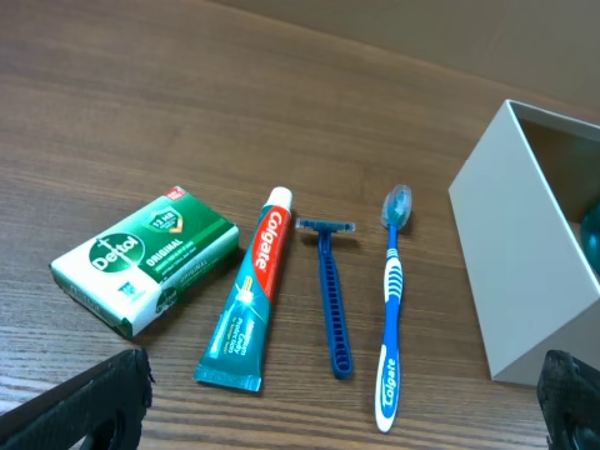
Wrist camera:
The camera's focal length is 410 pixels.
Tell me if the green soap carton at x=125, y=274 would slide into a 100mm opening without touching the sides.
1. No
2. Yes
2. Yes
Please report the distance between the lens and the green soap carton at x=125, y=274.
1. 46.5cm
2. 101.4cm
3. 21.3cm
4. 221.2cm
3. 21.3cm
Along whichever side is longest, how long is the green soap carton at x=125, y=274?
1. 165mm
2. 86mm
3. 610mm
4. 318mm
2. 86mm
